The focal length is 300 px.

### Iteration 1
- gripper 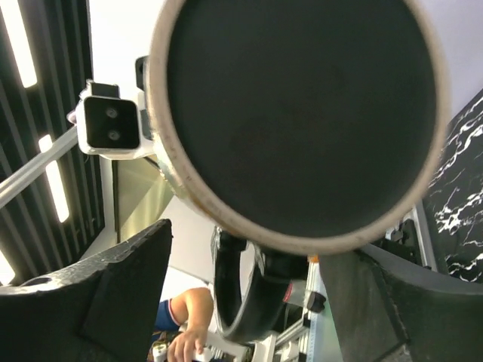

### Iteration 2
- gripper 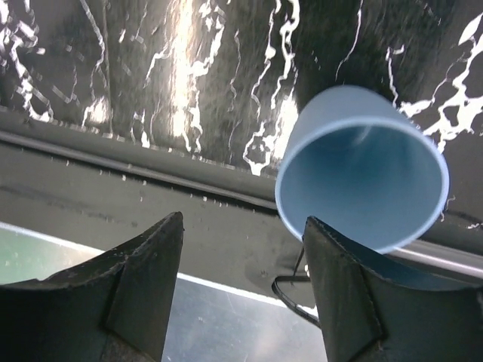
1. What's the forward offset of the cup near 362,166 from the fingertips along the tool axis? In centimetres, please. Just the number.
5.9
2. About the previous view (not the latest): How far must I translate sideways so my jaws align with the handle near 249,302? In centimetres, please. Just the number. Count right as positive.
0.4
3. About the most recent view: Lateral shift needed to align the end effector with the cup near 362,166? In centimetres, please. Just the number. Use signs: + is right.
8.4
